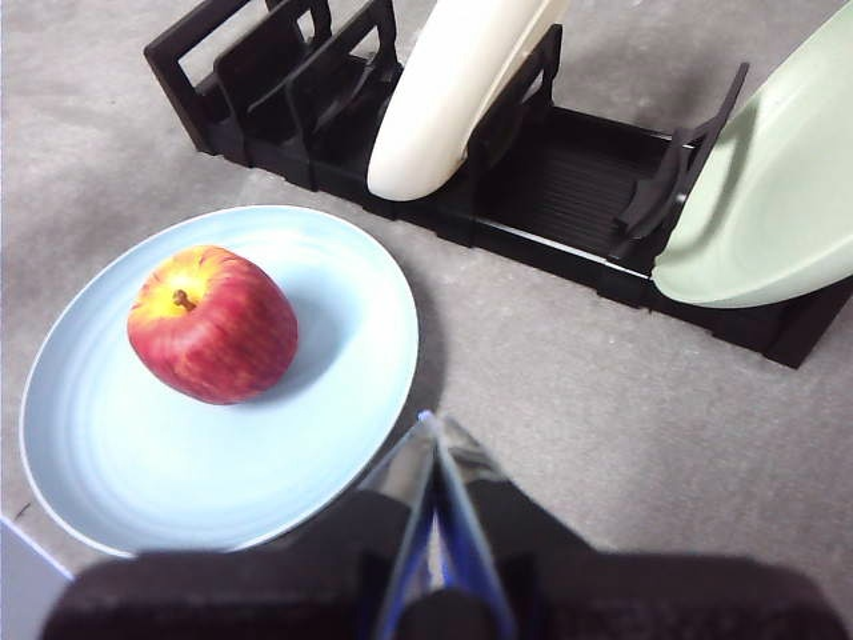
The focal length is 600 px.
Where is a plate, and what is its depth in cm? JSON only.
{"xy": [137, 466], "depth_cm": 29.3}
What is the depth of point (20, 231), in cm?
39.8
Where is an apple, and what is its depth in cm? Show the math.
Location: (211, 323)
Endpoints: (147, 281), (283, 372)
Apparent size = sqrt((283 - 147)**2 + (372 - 281)**2) = 164 px
True size ~ 7.4 cm
Distance from the camera = focal length * true size / apparent size = 600 * 7.4 / 164 = 27.1 cm
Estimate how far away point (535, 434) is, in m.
0.283
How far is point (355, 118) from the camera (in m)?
0.409
